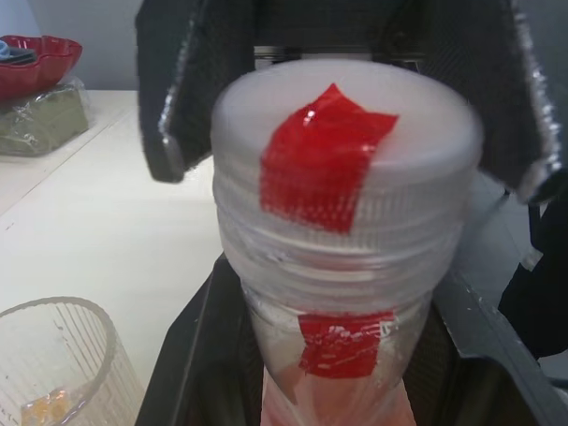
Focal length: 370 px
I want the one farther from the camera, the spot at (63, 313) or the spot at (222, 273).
the spot at (63, 313)

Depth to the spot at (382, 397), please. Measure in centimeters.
6.4 centimetres

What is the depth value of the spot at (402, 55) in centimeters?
8.4 centimetres

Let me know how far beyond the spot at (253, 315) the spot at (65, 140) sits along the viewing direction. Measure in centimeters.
43.5 centimetres

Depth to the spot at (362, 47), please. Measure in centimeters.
8.6 centimetres

